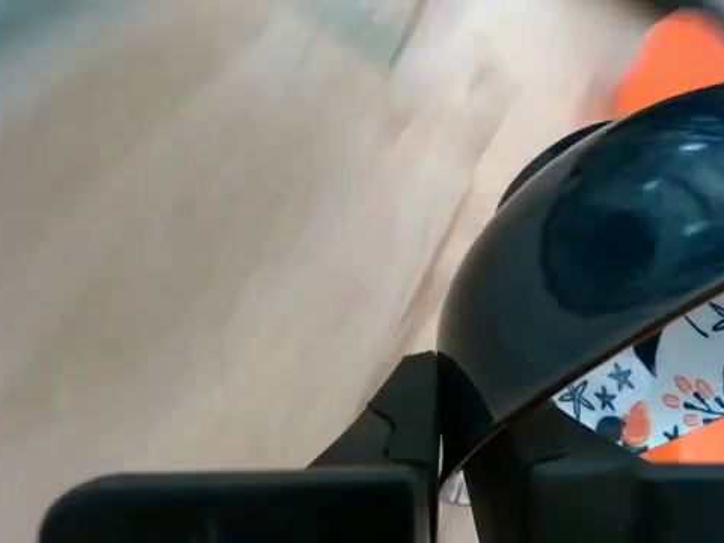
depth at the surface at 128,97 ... 0.243 metres
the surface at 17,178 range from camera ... 0.209 metres
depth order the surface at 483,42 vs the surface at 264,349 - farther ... the surface at 483,42
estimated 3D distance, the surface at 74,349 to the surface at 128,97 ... 0.125 metres
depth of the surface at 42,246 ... 0.202 metres
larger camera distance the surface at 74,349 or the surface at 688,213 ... the surface at 74,349
